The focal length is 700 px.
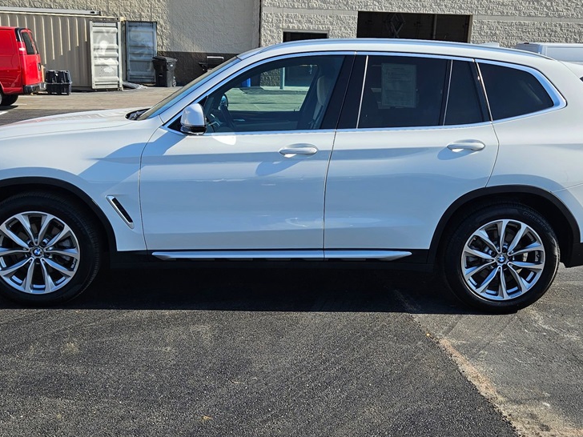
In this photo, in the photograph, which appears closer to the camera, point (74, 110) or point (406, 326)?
point (406, 326)

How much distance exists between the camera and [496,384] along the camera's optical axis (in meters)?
3.79

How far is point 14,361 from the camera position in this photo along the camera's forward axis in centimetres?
388

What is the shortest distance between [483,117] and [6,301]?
136 inches

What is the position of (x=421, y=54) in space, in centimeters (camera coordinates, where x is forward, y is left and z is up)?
(468, -87, 110)

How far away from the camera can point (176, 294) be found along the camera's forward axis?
16.3ft

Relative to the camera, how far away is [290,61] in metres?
4.64

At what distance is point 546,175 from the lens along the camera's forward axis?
14.9 feet

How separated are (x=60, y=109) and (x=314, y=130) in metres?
15.6

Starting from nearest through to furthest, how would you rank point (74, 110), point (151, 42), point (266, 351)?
1. point (266, 351)
2. point (74, 110)
3. point (151, 42)

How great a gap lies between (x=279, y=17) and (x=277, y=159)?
995 inches

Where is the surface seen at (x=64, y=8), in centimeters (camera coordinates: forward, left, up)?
(2789, 914, 846)

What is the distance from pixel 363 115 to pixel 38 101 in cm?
1871

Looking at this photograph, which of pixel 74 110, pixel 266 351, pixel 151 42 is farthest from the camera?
pixel 151 42

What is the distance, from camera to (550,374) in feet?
13.0

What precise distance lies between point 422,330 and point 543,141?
1.47 m

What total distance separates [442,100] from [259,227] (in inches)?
58.3

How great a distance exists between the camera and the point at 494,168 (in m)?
4.52

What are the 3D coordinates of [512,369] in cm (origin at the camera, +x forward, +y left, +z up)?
(399, -127, -86)

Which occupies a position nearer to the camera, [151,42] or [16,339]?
[16,339]

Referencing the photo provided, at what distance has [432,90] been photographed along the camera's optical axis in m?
4.64

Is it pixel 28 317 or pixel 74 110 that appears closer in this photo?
pixel 28 317

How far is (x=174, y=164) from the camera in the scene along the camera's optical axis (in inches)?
174
